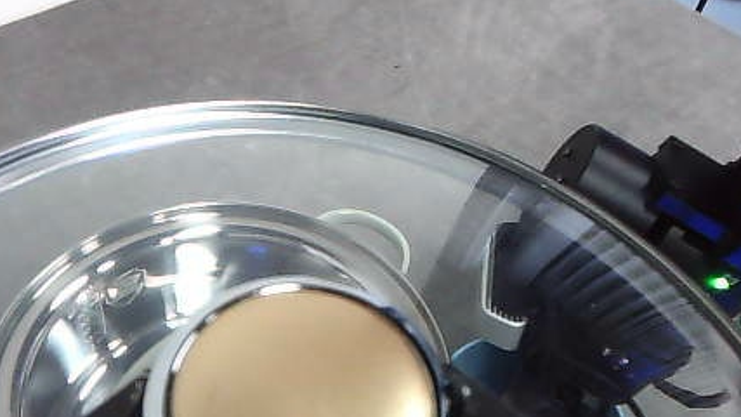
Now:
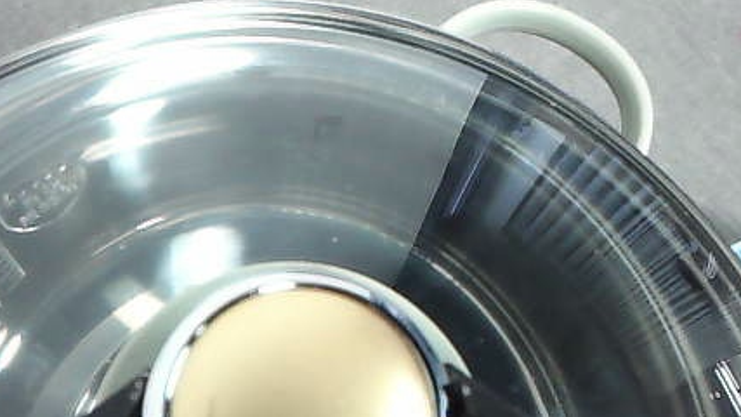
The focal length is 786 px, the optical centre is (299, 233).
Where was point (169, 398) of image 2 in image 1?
moved
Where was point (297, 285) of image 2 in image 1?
moved
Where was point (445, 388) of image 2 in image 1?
on the gripper
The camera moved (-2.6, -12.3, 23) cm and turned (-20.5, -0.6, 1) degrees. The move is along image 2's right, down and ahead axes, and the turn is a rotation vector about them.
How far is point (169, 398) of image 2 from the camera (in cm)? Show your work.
Match in image 1: it moved, so can't triangulate
Estimated depth ≈ 10.9 cm
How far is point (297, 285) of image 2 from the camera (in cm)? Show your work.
Match in image 1: it moved, so can't triangulate
Estimated depth ≈ 11.0 cm
